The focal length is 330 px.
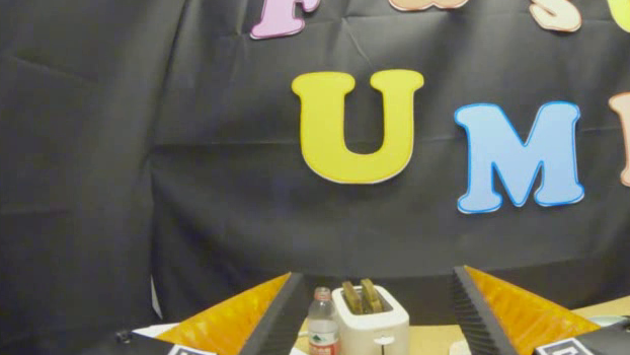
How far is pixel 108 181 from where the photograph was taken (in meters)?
0.849

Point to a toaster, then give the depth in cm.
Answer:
(370, 332), 55.0 cm

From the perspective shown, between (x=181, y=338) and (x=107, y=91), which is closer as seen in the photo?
(x=181, y=338)

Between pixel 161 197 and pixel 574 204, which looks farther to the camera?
pixel 161 197

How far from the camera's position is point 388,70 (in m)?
0.790

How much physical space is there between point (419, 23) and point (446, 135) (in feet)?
1.223

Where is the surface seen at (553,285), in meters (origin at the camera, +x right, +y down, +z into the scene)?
(0.589, 0.352, 0.633)

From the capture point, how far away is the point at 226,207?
2.961 ft

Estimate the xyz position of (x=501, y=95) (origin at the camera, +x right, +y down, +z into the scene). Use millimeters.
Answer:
(473, -228, 699)

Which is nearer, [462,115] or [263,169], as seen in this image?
[462,115]

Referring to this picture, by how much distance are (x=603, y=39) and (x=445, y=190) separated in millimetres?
730

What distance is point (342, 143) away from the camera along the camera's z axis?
80.6 cm

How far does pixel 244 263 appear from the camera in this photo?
0.888 m

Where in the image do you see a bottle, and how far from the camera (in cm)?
(324, 326), 61.2 cm

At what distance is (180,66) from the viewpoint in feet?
3.243

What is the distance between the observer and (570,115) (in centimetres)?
63.0

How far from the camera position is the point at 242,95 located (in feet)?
2.969

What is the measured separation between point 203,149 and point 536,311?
0.946 meters

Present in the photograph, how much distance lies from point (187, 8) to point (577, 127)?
1.402 m
